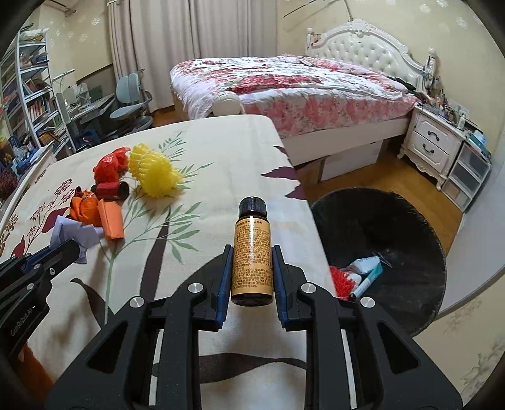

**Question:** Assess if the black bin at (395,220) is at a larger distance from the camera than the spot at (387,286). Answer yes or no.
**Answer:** yes

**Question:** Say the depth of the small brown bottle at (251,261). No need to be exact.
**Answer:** The camera is 102 mm from the small brown bottle at (251,261).

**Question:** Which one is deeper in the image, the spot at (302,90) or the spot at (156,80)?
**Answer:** I think the spot at (156,80).

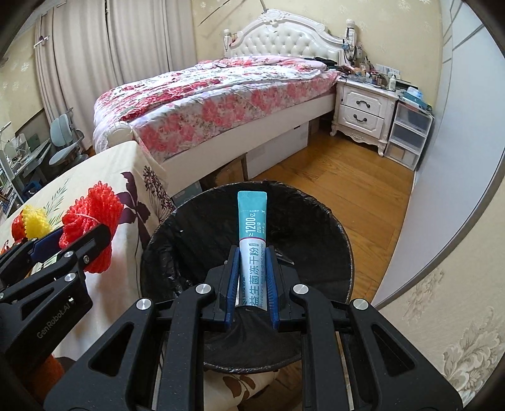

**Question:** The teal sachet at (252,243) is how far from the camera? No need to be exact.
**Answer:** 122 mm, roughly.

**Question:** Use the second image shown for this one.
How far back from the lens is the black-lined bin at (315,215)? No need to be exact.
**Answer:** Somewhere near 275 mm.

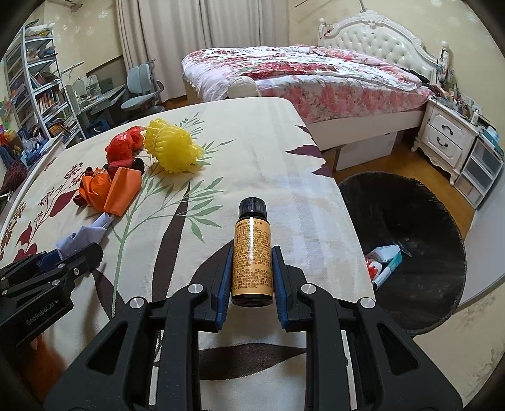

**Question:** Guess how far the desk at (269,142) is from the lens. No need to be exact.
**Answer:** The desk at (269,142) sits about 238 mm away.

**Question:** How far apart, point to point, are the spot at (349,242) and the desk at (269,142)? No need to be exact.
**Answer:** approx 156 mm

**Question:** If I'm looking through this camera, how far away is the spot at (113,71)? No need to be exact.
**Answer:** Close to 1677 mm.

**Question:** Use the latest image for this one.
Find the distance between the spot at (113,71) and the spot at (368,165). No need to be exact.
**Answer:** 3190 mm

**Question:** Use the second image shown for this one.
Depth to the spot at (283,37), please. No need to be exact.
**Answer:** 1574 mm.

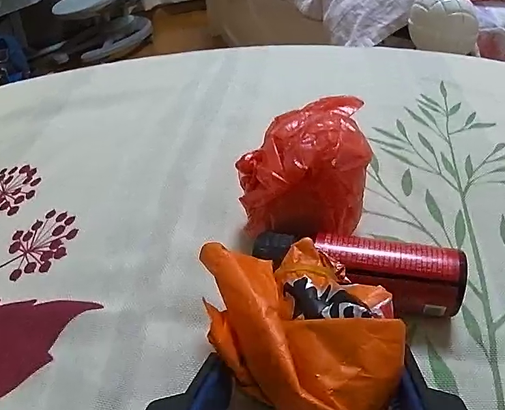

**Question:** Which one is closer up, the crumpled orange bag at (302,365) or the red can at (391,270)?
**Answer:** I'd say the crumpled orange bag.

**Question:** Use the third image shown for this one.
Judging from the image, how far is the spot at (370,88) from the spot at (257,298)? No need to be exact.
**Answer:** ~1044 mm

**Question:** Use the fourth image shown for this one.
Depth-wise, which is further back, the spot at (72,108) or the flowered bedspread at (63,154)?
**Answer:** The spot at (72,108) is the farther one.

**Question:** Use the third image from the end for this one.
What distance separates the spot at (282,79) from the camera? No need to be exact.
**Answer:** Roughly 932 mm.

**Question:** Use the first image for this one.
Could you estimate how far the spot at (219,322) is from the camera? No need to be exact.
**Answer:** 65 mm from the camera.

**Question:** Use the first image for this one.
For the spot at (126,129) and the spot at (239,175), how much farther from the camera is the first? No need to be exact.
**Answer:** The spot at (126,129) sits 1751 mm further back.

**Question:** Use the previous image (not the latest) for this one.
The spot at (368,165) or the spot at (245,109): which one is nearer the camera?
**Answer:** Pretty sure it's the spot at (245,109).

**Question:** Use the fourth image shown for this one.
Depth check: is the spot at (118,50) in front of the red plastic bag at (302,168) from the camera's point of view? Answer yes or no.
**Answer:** no

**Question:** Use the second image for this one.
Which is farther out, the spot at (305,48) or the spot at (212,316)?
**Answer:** The spot at (305,48) lies farther out.

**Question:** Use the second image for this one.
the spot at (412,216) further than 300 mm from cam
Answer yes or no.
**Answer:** yes

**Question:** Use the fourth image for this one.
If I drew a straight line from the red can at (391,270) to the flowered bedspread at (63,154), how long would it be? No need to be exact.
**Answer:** Around 201 mm.

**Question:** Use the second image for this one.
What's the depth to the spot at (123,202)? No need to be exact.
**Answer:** The depth is 212 mm.

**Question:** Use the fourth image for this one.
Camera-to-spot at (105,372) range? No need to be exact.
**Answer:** Around 129 mm.

